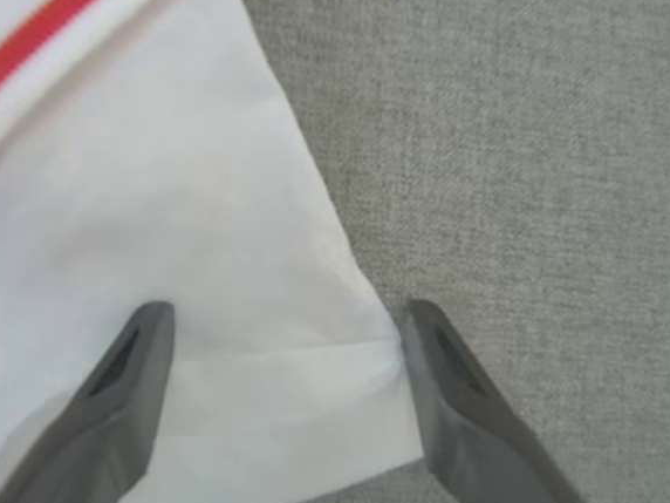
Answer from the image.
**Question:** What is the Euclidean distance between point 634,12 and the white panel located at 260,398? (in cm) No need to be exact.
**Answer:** distance from point 634,12 to the white panel located at 260,398 is roughly 11 centimeters

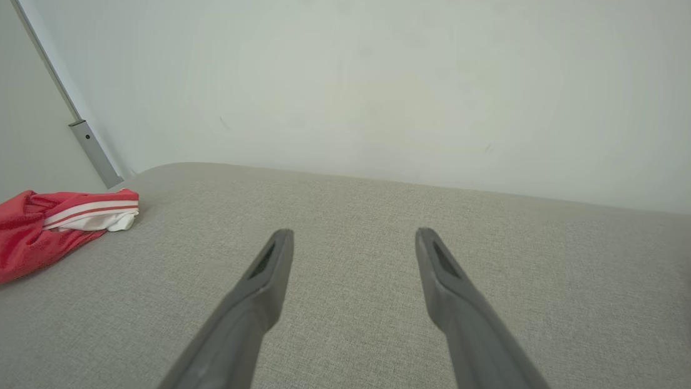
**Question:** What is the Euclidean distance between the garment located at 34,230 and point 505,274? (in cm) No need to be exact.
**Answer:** distance from the garment located at 34,230 to point 505,274 is roughly 51 centimeters

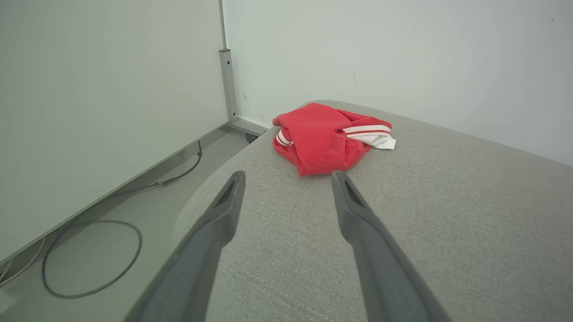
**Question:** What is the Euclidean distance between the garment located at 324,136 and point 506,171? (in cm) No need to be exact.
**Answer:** distance from the garment located at 324,136 to point 506,171 is roughly 31 centimeters

